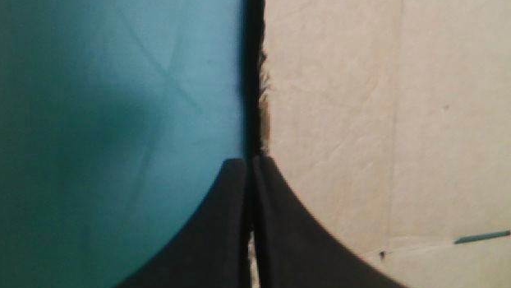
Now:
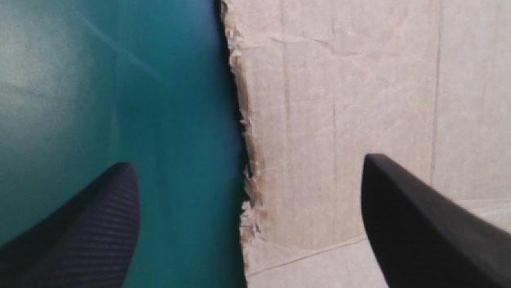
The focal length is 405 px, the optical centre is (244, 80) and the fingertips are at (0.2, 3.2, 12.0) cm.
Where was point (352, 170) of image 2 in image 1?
[336, 200]
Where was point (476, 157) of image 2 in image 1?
[419, 201]
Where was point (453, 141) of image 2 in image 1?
[403, 186]
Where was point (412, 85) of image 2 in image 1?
[379, 137]
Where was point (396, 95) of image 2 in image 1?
[368, 143]
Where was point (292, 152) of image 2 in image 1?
[297, 179]
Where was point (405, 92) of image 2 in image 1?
[374, 142]
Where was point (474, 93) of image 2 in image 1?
[417, 150]
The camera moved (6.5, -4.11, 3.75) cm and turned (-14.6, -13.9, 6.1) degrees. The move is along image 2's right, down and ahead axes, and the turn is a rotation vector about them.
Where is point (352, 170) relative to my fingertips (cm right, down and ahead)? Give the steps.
Same point in image 1: (336, 200)
Lens distortion: small
Without the rotation = (336, 200) rotated by (14.6, 13.9, -6.1) degrees = (449, 83)
Parallax in x = 449 - 352 = 97 px
Pixels from centre = 449 - 244 = 205 px
Depth = (focal length · move right - pixels from centre · move ahead) / parallax = (405 · 6.5 - 205 · 3.75) / 97 = (2632.5 - 768.75) / 97 = 1863.75 / 97 = 19.2 cm
Right of the camera = (x - centre x) · depth / focal length = (352 - 244) · 19.2 / 405 = 5.1 cm
Down from the camera = (y - centre y) · depth / focal length = (170 - 80) · 19.2 / 405 = 4.3 cm
From the fingertips = (right, down, depth) - fingertips = (5.1, 4.3, 19.2) - (0.2, 3.2, 12.0) = (4.9, 1.1, 7.2) cm
Between the fingers? no
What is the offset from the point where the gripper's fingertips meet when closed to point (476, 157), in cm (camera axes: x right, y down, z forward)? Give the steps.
Same point in image 1: (419, 201)
Lens distortion: small
Without the rotation = (419, 201) rotated by (14.6, 13.9, -6.1) degrees = (550, 77)
Parallax in y = 77 - 157 = -80 px
Pixels from centre = 77 - 80 = -3 px
Depth = (focal length · move down - pixels from centre · move ahead) / parallax = (405 · (-4.11) - (-3) · 3.75) / (-80) = (-1664.55 - (-11.25)) / (-80) = -1653.3 / (-80) = 20.7 cm
Right of the camera ≈ 11.7 cm
Down from the camera ≈ 3.9 cm
From the fingertips = (right, down, depth) - fingertips = (11.7, 3.9, 20.7) - (0.2, 3.2, 12.0) = (11.5, 0.7, 8.7) cm
Between the fingers? no
